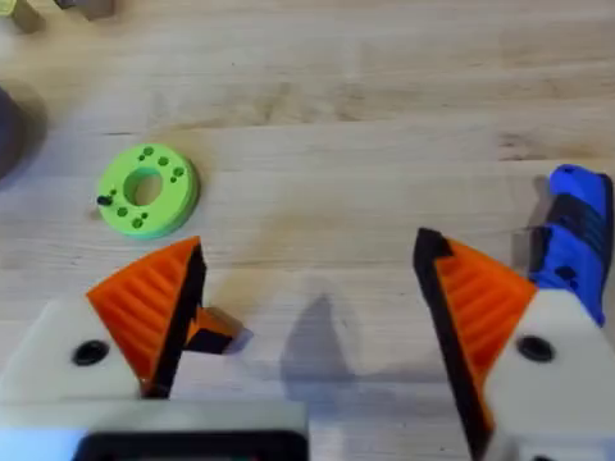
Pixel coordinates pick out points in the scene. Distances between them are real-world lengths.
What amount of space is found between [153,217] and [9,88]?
0.824 feet

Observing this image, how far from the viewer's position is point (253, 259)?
1.347 feet

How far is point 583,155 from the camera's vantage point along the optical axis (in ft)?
1.307

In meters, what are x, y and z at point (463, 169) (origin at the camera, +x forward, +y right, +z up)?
(0.408, 0.135, 0.053)

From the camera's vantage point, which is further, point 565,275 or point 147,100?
point 147,100

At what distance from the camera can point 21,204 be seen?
45.7 centimetres

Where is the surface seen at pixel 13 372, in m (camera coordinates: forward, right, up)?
(0.112, -0.071, -0.034)

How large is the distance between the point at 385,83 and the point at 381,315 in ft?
0.712

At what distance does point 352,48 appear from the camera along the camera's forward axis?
1.503 ft

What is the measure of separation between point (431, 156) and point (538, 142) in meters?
0.091

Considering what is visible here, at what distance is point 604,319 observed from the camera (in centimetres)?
33.5

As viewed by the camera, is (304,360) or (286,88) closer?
(304,360)

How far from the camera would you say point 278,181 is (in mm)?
428

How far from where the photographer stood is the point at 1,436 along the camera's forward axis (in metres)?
0.096

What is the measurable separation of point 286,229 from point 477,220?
0.162 metres

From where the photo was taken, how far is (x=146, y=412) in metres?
0.098

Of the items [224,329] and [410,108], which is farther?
[410,108]

